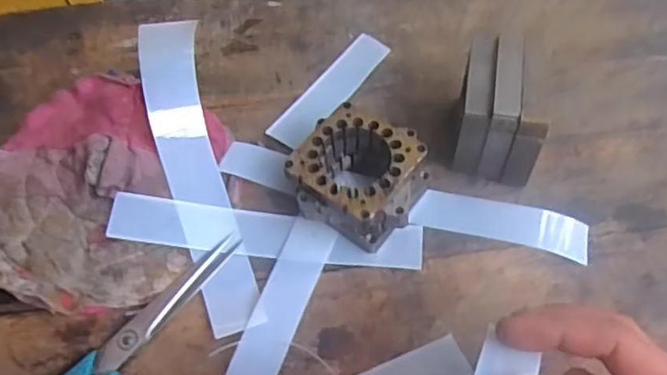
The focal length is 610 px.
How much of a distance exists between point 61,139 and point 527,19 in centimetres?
36.9

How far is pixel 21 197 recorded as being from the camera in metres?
0.410

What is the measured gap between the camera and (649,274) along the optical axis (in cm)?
37.2

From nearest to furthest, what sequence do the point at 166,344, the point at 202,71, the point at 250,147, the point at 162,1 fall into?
the point at 166,344, the point at 250,147, the point at 202,71, the point at 162,1

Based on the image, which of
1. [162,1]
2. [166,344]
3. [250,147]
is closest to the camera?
[166,344]

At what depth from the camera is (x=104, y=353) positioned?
0.356m

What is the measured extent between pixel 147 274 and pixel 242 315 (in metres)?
0.064

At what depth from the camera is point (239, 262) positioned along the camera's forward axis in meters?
0.386

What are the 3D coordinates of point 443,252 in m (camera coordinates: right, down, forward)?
(0.069, 0.040, 0.385)

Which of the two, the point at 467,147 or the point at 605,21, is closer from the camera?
the point at 467,147

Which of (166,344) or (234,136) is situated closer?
(166,344)

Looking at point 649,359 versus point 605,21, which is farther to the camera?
point 605,21

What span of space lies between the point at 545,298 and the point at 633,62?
212mm

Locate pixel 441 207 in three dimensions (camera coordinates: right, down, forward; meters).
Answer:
(0.071, 0.013, 0.402)

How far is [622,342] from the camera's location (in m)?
0.258

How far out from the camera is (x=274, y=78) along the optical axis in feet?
1.530

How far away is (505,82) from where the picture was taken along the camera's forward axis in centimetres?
36.4

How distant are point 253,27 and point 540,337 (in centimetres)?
34.2

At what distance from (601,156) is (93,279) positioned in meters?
0.342

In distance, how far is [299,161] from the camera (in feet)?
1.223

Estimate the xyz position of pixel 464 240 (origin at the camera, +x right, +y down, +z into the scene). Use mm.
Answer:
(83, 33, 388)

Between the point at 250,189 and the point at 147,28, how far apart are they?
12.2cm

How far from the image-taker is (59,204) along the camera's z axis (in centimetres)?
40.8
